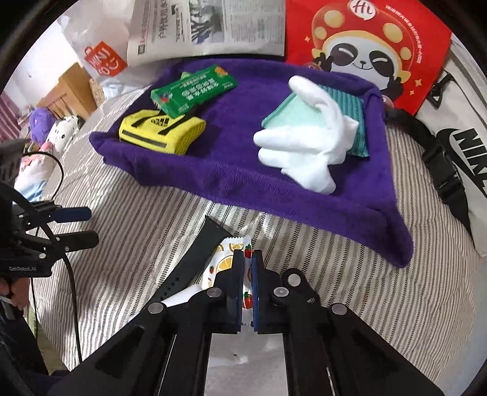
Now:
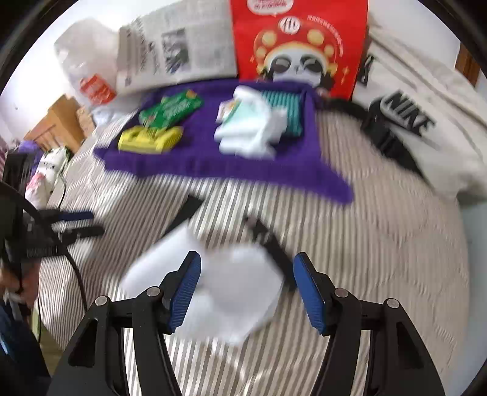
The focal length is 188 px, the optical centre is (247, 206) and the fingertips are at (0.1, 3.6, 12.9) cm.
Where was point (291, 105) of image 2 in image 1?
[353, 111]
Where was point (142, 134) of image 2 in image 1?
[149, 123]
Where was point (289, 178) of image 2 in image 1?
[350, 226]
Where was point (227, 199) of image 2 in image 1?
[263, 239]
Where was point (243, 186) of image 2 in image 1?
[286, 224]
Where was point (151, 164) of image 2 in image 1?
[157, 170]
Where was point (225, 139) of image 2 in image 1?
[267, 148]
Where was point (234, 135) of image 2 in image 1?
[283, 146]
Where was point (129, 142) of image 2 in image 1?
[133, 131]
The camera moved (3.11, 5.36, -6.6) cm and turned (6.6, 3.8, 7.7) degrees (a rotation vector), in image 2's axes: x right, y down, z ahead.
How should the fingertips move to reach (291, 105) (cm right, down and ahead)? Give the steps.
In image 1: (353, 111)
Lens distortion: too large to triangulate
Depth by eye ≈ 27.0 cm
Right of the camera ≈ 7.2 cm
Down from the camera ≈ -16.6 cm
Offset = (right, down, depth) − fingertips = (7.2, -16.6, 27.0) − (0.1, 3.6, 12.9) = (7.1, -20.2, 14.1) cm
If I closed now, would that point be between the fingertips? no
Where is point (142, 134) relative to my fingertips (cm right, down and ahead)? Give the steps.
In image 1: (149, 123)
Lens distortion: too large to triangulate
Depth by eye ≈ 24.8 cm
Right of the camera ≈ -16.6 cm
Down from the camera ≈ -11.4 cm
Offset = (right, down, depth) − fingertips = (-16.6, -11.4, 24.8) − (0.1, 3.6, 12.9) = (-16.7, -15.0, 11.9) cm
If I closed now, would that point be between the fingertips? no
